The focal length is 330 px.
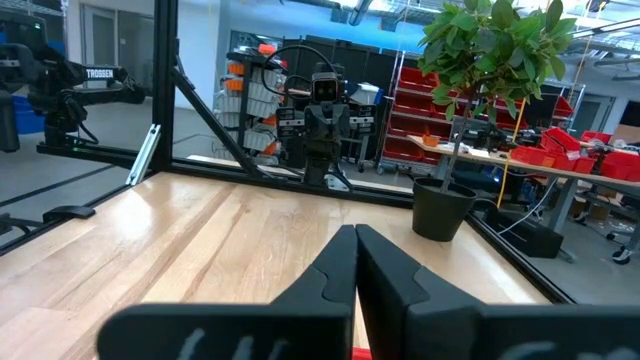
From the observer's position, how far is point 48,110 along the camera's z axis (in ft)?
2.29

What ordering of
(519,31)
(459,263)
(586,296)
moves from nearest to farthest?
1. (519,31)
2. (459,263)
3. (586,296)

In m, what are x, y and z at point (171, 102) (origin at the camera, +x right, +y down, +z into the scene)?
(-0.320, -0.169, 0.691)

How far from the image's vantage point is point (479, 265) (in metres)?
0.54

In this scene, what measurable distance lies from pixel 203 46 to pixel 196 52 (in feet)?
0.42

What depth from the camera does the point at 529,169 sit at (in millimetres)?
2338

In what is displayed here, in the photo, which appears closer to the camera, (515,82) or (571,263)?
(515,82)

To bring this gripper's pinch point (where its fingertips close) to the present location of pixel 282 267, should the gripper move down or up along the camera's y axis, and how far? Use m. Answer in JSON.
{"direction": "down", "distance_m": 0.098}

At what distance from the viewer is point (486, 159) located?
7.568 ft

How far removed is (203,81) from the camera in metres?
4.58

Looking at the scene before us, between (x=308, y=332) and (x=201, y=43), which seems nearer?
(x=308, y=332)

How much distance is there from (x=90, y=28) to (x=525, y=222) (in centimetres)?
558.7

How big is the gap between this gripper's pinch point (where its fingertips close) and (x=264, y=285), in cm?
32.1

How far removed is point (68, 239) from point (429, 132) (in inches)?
147.86

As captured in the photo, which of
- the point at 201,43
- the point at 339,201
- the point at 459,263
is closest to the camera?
the point at 459,263

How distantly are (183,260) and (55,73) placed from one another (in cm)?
57.0

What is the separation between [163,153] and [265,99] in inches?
72.52

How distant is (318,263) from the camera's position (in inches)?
2.97

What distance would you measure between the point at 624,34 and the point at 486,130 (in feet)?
11.75

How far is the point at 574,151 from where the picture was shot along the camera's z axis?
2341 mm

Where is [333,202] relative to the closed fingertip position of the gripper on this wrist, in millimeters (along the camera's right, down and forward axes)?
(16, 27, 611)

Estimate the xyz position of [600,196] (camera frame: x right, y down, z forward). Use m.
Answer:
(2.992, 0.157, 3.450)

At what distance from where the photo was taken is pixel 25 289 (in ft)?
1.08

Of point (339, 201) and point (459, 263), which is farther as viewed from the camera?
point (339, 201)

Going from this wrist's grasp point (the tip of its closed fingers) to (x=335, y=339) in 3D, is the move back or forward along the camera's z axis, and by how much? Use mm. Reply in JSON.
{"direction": "back", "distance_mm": 73}

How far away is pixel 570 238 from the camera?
307.9 centimetres

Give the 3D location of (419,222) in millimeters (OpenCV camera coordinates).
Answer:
(187, 78, 620)
